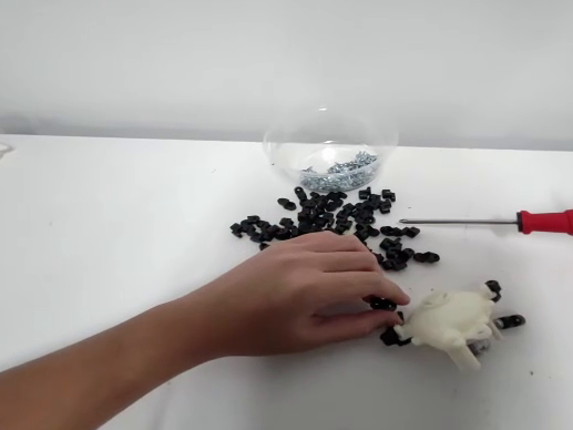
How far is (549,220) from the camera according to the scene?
0.24 metres

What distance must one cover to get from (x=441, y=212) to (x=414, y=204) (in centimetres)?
2.9

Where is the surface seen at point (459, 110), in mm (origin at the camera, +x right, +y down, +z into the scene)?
(206, -165, 369)

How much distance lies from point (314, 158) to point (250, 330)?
24.7 centimetres

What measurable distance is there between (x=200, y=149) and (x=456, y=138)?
32.0cm

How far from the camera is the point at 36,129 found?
626 mm

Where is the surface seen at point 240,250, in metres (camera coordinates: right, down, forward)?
(-0.039, 0.042, 0.351)

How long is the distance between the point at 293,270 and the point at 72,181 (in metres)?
0.36

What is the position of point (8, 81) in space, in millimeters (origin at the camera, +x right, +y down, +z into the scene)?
(-434, -287, 600)

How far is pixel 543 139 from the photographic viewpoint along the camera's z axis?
0.37 m

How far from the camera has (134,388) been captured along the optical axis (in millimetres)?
257

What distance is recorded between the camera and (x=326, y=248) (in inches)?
10.05

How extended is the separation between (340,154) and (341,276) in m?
0.22

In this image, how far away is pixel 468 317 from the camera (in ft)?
0.74

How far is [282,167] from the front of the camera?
40.0 centimetres

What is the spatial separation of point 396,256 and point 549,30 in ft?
1.15

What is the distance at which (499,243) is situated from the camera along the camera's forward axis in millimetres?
298

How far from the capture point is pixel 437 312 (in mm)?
240
